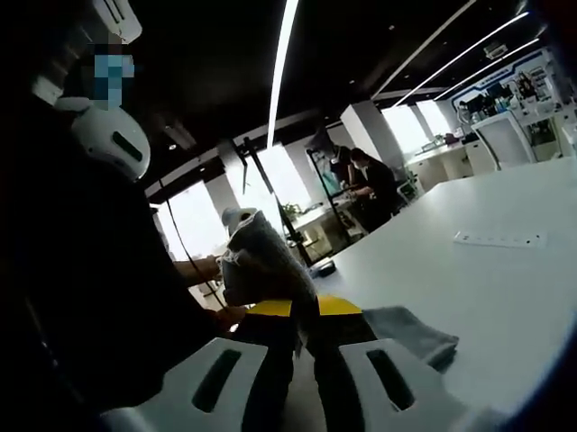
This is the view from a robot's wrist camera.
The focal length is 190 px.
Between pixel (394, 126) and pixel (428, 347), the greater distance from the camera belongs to pixel (394, 126).
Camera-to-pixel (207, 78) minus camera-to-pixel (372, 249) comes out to 111 cm.
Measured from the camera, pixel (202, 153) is 356 cm away.
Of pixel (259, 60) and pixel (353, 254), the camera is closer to pixel (353, 254).
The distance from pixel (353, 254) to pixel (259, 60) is 244 cm.
